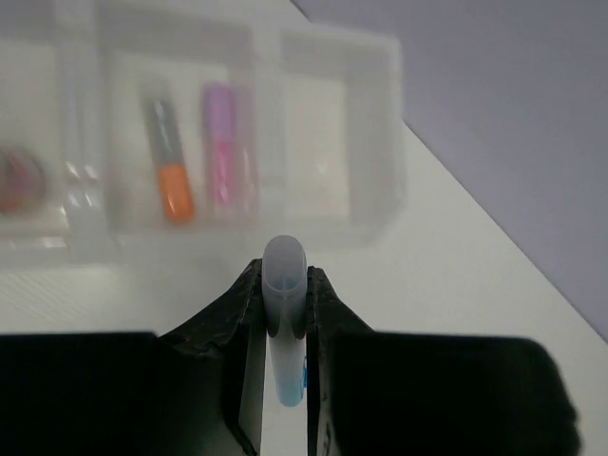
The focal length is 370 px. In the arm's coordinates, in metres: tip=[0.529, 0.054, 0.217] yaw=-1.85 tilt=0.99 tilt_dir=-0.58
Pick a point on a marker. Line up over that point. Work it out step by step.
Marker: pixel (283, 261)
Spot straight below the gripper: (205, 257)
Gap right in the picture ~ -0.015 m (measured parallel to the ground, though from here the point appears right of the landing spot)
Gap up in the picture ~ 0.005 m
Picture right, in the arm's axes = (cos(yaw), sin(yaw)) = (cos(-1.85), sin(-1.85)) = (-0.276, -0.961)
Picture up, in the arm's axes = (-sin(yaw), cos(yaw)) = (0.961, -0.276)
Move = gap right * picture right + gap up * picture up = -0.015 * (-0.276, -0.961) + 0.005 * (0.961, -0.276) = (0.009, 0.013) m
Goal = tip + move = (0.529, 0.054) + (0.009, 0.013) = (0.538, 0.067) m
Distance to move = sqrt(0.009**2 + 0.013**2) = 0.016 m
Lined up to begin with (within 0.02 m)? 0.016 < 0.02, so yes
